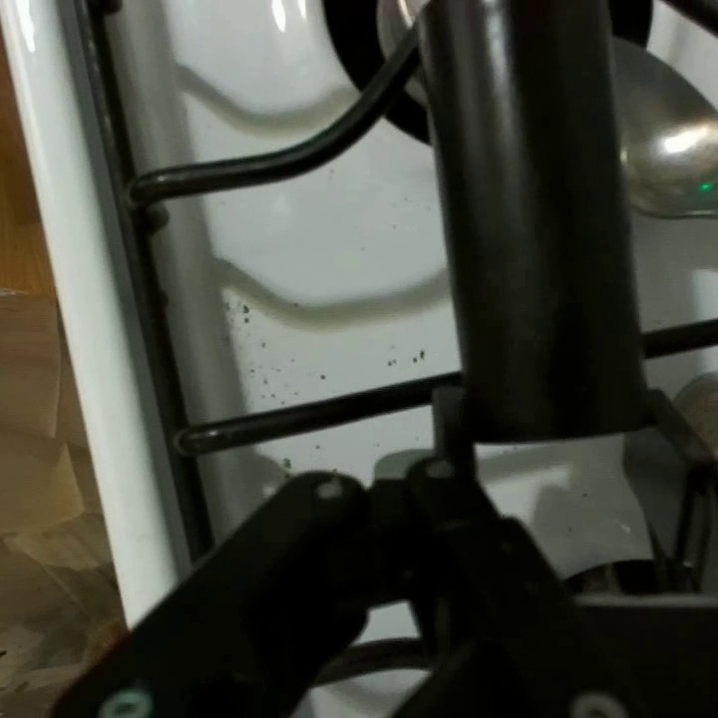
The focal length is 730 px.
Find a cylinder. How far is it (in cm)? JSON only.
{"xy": [515, 53], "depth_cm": 13.8}
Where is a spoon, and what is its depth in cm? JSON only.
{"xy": [674, 133], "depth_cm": 20.3}
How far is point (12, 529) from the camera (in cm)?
27.7
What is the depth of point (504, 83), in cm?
13.9
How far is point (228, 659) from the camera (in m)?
0.084
